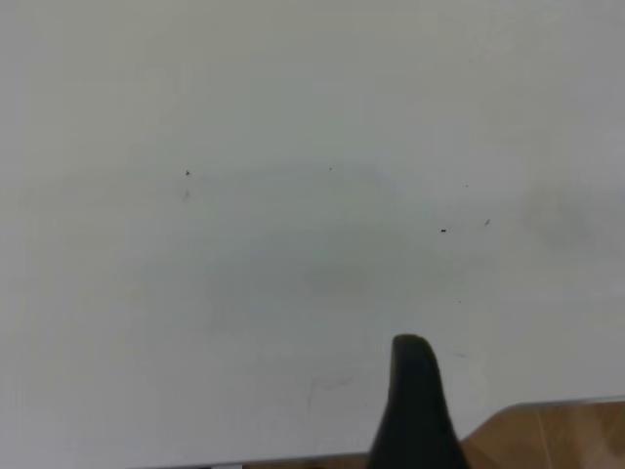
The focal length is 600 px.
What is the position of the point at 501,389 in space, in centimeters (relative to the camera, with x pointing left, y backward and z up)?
(-12.6, -41.7, -10.2)

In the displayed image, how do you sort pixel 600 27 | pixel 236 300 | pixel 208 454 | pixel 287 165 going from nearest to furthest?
pixel 208 454 → pixel 236 300 → pixel 287 165 → pixel 600 27

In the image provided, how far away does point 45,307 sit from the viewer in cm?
45.0

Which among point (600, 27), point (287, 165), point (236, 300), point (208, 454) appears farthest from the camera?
point (600, 27)

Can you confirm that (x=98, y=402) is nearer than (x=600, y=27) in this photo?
Yes

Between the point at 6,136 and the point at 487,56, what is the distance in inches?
16.79

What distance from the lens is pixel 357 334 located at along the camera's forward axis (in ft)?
1.427

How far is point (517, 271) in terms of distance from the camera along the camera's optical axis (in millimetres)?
453

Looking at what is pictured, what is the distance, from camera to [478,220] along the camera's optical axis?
1.545ft

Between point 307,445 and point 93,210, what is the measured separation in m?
0.250

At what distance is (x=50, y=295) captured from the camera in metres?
0.454

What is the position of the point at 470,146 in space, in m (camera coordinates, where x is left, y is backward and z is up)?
(-0.126, -0.500, 0.080)

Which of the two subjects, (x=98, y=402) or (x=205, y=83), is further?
(x=205, y=83)

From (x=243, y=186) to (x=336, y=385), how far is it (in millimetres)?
179

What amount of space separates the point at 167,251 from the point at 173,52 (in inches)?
7.93

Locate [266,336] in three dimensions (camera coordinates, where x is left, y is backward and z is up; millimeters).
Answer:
(39, -436, -69)

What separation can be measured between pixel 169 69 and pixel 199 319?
0.240 metres

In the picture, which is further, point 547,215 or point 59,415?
point 547,215

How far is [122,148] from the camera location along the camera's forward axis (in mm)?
509

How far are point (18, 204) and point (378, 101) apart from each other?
31.1cm

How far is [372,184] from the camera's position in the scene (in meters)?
0.488

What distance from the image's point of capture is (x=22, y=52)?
55.6 centimetres

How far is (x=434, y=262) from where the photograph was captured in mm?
457
